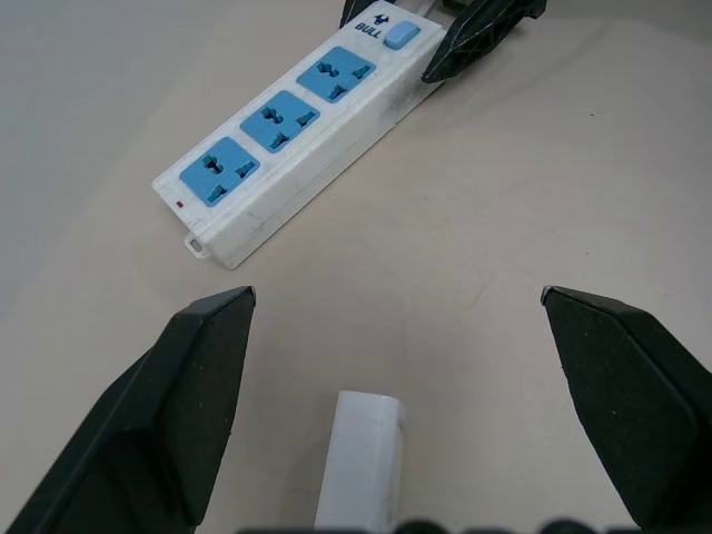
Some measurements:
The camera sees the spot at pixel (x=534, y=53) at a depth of 25 cm.
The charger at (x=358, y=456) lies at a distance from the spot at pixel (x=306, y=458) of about 4 cm.
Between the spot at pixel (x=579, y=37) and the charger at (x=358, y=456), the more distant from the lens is the spot at pixel (x=579, y=37).
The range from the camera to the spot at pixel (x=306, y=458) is 17 cm.
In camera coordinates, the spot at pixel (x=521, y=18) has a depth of 24 cm.
